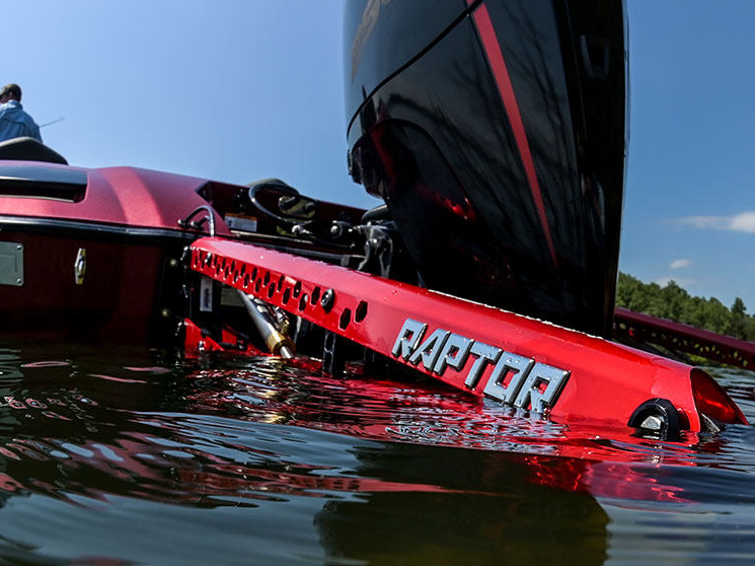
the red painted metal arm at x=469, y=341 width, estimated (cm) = 15
